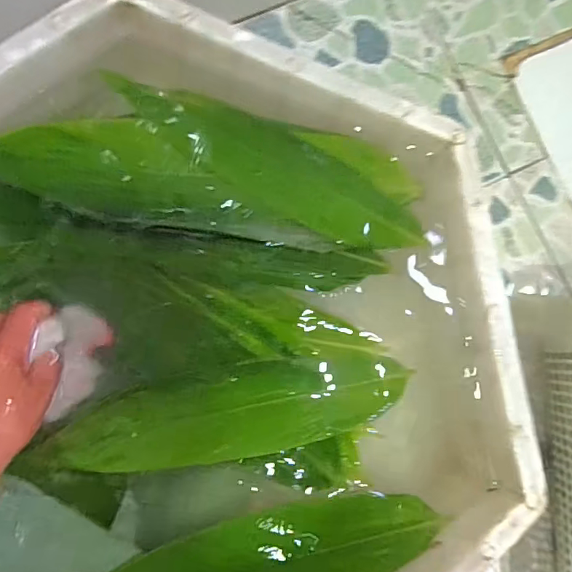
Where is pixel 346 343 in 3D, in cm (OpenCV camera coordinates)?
(5.2, 5.0, 42.5)

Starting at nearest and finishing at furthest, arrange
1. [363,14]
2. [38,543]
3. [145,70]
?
[38,543] → [145,70] → [363,14]

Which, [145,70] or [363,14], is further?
[363,14]

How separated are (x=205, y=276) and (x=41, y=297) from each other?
140 mm

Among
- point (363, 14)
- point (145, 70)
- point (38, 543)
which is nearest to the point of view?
point (38, 543)

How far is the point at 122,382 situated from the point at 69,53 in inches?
10.86

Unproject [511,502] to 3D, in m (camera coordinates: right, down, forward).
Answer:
(0.184, 0.177, 0.400)

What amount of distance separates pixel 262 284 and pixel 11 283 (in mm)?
211

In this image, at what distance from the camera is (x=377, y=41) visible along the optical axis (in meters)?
0.56

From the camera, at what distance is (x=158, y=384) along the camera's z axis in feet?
1.35

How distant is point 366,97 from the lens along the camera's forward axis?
421 millimetres

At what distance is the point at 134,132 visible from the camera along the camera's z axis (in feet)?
1.41

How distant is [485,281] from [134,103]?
1.108 ft

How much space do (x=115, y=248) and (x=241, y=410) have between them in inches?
6.98

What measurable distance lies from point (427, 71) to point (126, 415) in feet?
1.60

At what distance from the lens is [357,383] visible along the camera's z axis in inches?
16.66

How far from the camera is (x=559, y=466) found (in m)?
0.51

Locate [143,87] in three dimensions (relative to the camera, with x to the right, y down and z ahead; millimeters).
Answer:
(-124, -173, 427)

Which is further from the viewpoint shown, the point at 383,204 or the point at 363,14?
the point at 363,14

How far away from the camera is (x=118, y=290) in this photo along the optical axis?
1.391 feet

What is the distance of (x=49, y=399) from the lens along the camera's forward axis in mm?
384

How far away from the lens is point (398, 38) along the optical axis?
56.3cm

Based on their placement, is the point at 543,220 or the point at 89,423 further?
the point at 543,220
